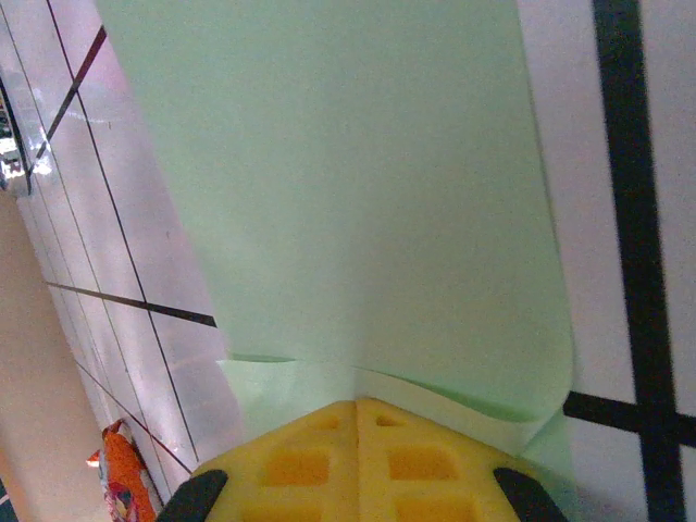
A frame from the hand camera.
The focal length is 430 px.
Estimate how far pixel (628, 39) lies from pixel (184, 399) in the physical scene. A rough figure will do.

Around 208 millimetres

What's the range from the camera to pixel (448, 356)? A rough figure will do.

Around 70 millimetres

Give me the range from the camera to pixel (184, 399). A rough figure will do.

Around 201 millimetres

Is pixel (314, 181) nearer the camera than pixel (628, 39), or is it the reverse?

Pixel (628, 39)

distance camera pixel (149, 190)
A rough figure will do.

Around 152 millimetres

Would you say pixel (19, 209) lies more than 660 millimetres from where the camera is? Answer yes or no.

No

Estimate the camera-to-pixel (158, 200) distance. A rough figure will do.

Around 148 millimetres

